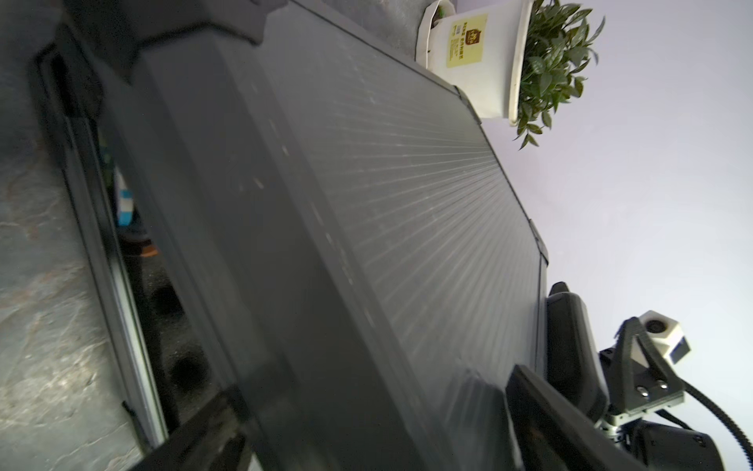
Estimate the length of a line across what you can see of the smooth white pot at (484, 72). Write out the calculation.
True size ≈ 14.6 cm
Opposite edges: (417, 47), (522, 61)
Apparent size = sqrt((522 - 417)^2 + (61 - 47)^2) = 106 px
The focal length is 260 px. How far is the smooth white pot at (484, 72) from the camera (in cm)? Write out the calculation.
Distance = focal length * true size / apparent size = 260 * 14.6 / 106 = 35.8 cm
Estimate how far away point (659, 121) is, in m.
0.447
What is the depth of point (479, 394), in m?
0.090
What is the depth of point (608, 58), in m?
0.457
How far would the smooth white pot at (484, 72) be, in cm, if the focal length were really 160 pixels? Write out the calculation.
Distance = focal length * true size / apparent size = 160 * 14.6 / 106 = 22.0 cm
